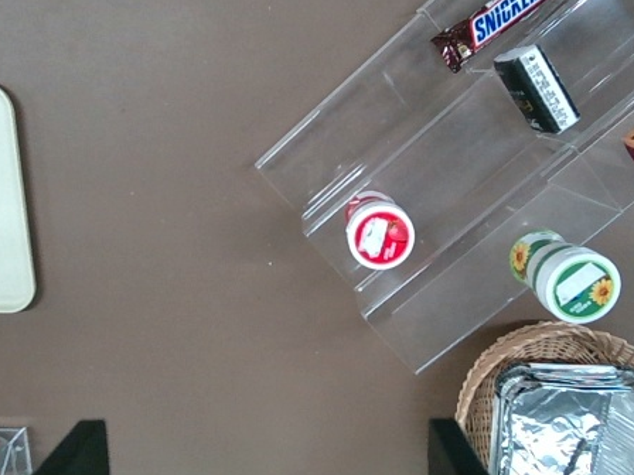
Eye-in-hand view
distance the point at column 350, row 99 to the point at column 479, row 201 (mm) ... 177
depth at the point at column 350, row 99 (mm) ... 578
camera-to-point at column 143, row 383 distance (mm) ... 673
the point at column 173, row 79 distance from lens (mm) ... 578
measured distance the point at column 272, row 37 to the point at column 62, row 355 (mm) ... 439
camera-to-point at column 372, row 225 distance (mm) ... 409
